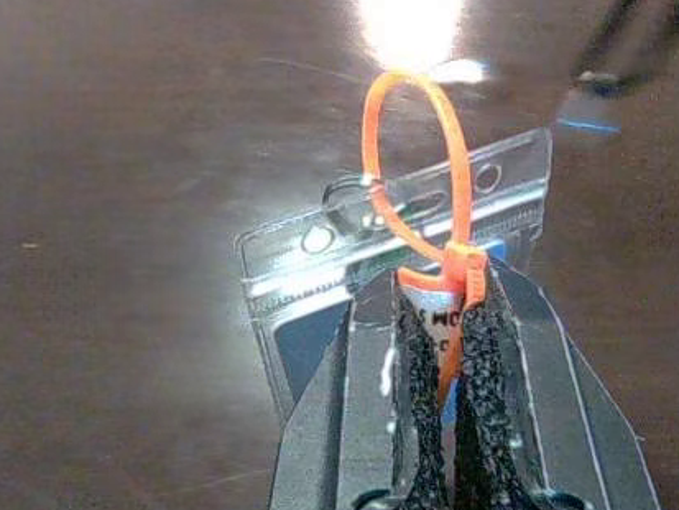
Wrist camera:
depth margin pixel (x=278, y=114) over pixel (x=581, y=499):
22 cm.
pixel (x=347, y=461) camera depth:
7 cm.
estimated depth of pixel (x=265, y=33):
33 cm.
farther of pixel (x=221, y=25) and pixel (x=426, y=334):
Pixel (x=221, y=25).
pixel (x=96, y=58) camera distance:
33 cm.
